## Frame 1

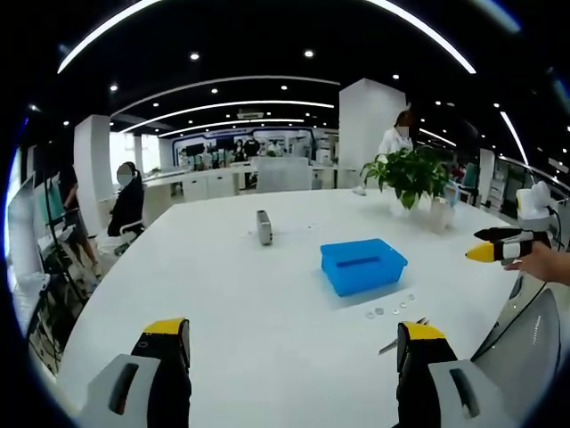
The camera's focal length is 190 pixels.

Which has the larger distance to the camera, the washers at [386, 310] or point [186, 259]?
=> point [186, 259]
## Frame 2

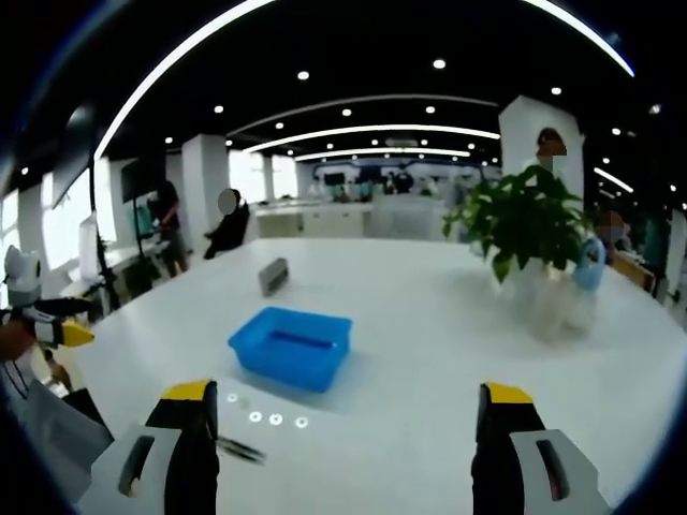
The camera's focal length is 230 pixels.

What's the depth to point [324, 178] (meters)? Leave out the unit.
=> 5.14
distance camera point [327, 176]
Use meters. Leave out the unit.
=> 5.17
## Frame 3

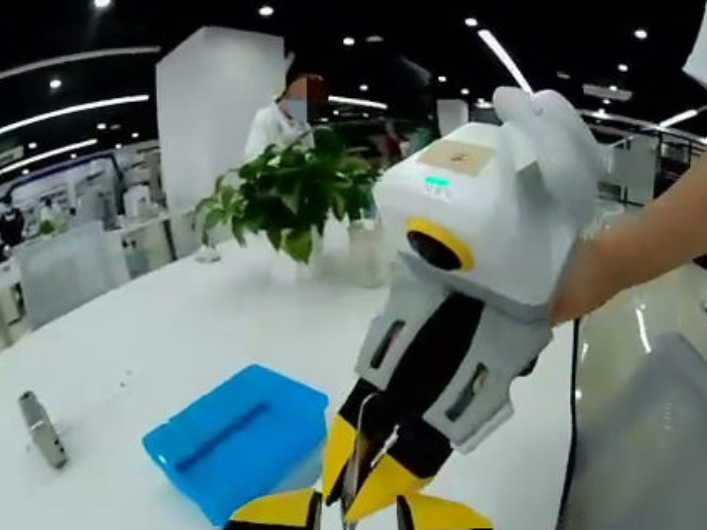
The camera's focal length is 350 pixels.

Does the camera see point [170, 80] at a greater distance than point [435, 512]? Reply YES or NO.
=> YES
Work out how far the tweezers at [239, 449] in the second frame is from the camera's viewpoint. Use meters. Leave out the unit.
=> 0.18
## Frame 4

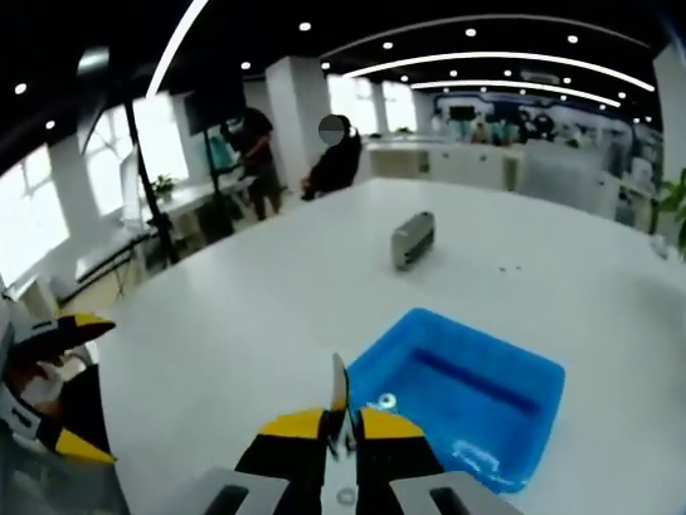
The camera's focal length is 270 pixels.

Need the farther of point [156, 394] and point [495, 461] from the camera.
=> point [156, 394]
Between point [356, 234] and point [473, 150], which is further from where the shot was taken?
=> point [473, 150]
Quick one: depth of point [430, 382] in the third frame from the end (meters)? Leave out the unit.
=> 0.28
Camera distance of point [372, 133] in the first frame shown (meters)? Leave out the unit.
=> 2.71
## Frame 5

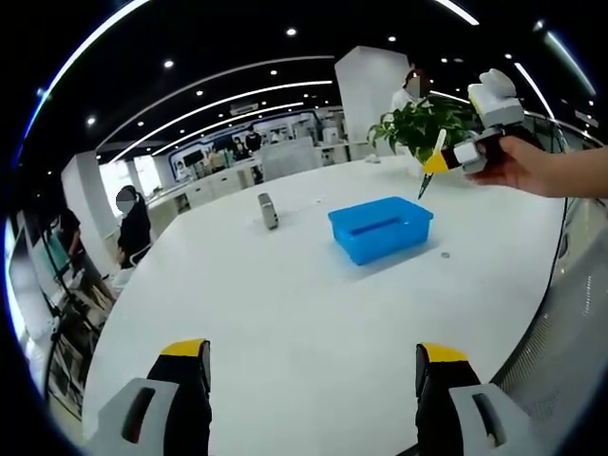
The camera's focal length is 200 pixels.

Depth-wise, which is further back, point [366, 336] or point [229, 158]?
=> point [229, 158]
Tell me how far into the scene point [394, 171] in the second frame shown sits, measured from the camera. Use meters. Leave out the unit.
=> 4.82
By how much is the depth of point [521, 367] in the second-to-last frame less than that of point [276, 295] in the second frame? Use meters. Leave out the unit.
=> 0.38
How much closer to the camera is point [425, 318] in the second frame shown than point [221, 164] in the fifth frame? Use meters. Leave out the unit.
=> 4.07
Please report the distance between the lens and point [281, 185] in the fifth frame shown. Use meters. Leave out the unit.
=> 0.88
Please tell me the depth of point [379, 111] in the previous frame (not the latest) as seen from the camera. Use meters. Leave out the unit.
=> 5.31
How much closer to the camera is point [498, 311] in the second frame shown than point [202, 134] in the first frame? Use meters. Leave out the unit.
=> 4.16
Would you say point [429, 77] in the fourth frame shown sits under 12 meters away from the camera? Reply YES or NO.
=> YES
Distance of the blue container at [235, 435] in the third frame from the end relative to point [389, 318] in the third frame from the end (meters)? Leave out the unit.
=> 0.28
